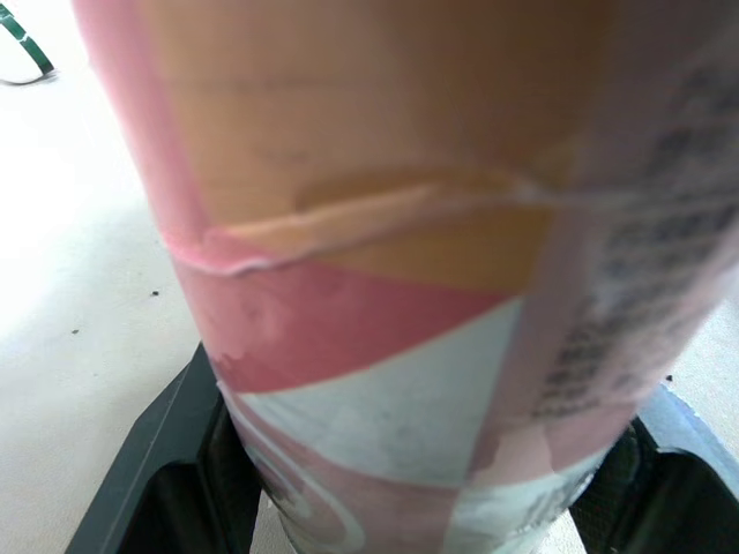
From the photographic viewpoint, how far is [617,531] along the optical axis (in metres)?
0.06

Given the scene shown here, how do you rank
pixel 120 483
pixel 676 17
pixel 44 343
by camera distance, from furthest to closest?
pixel 44 343 > pixel 120 483 > pixel 676 17

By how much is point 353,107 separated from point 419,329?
21 mm

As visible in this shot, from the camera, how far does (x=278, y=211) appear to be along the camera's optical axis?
42 millimetres

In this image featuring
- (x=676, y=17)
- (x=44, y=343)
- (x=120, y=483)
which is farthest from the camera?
(x=44, y=343)

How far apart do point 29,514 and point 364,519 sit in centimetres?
7.3

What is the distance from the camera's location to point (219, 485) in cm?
6.3

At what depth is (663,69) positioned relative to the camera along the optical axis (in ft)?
0.11

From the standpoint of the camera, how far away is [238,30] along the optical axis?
0.115 feet

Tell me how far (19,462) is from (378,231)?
4.01 inches

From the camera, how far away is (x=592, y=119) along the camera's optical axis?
35 millimetres

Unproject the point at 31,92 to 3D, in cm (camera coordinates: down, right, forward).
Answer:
(-9.1, -16.8, 22.2)

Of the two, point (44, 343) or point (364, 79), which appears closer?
point (364, 79)

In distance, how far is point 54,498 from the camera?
0.09 m

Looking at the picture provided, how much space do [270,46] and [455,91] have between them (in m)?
0.01

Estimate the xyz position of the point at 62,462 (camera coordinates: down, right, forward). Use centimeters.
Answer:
(3.9, -6.5, 9.5)

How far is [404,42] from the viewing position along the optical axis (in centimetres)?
3.3

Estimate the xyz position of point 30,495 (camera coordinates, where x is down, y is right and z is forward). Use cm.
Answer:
(4.4, -6.8, 9.0)

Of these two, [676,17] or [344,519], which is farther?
[344,519]

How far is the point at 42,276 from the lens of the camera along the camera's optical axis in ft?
0.44

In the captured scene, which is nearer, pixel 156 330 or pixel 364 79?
pixel 364 79

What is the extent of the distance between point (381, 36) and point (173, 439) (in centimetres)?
5.6

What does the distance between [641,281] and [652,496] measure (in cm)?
3.7
